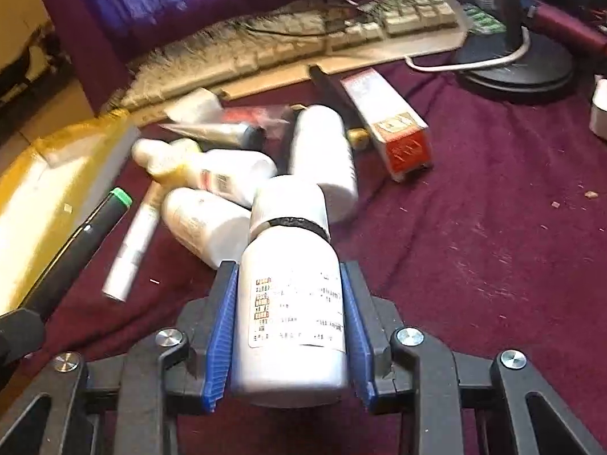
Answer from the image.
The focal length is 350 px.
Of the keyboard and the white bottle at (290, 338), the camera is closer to the white bottle.
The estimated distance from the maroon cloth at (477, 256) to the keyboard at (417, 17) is 26.5 centimeters.
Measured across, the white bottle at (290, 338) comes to 3.0 centimeters.
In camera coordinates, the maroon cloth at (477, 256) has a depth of 13.9 centimeters.
